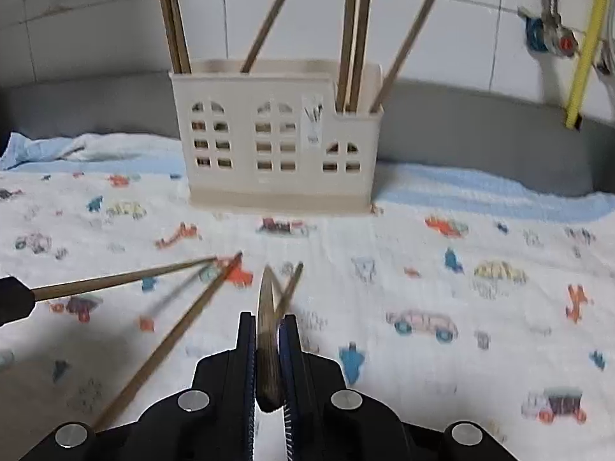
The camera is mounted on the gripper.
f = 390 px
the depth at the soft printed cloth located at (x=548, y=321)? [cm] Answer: 25.6 centimeters.
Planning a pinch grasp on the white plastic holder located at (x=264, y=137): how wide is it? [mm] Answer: 189 millimeters.
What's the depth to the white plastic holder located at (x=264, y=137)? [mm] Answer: 353 millimeters.
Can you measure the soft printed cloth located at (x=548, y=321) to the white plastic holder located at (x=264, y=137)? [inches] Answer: 11.9 inches.
